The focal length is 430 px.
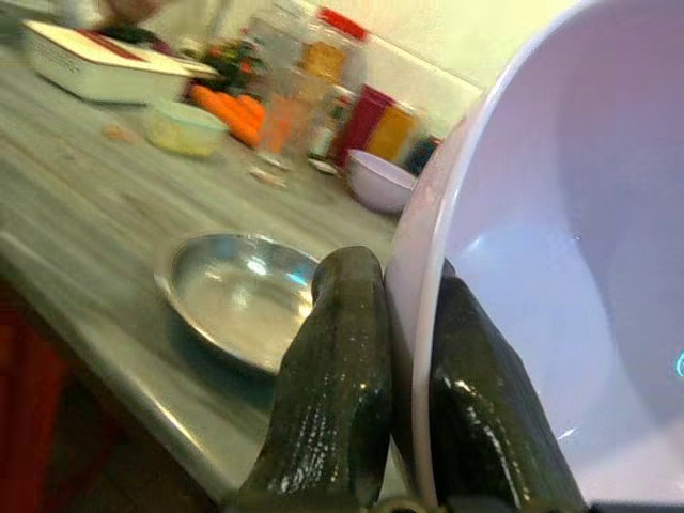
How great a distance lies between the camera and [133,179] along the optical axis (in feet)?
1.385

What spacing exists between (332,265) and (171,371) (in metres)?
0.192

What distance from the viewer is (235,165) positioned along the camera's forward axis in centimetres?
59.2

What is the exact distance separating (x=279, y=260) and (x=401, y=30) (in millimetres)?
670

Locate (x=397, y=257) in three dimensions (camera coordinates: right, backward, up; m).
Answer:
(0.010, -0.077, -0.001)

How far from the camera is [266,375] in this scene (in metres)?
0.253

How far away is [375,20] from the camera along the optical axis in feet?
2.803

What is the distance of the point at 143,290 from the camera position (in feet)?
0.933

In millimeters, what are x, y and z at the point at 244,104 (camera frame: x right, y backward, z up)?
(-173, -778, 261)

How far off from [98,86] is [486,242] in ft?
1.893

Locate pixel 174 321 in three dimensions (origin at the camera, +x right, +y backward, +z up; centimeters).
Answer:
(-10.4, -27.2, -4.5)

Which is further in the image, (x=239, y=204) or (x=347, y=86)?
(x=347, y=86)

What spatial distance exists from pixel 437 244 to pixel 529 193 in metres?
0.074

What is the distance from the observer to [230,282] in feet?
1.066

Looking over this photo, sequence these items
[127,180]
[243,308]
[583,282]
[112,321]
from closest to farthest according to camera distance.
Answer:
[583,282] < [112,321] < [243,308] < [127,180]

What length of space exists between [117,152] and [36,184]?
12.9 centimetres

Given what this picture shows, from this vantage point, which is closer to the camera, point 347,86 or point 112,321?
point 112,321

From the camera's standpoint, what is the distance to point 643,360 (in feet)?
0.463

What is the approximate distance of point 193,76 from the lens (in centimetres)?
75.3

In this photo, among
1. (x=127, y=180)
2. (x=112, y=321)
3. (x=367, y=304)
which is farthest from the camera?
(x=127, y=180)

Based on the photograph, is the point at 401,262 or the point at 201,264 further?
the point at 201,264

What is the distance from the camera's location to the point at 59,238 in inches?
11.58

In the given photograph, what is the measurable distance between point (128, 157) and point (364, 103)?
46.1 cm
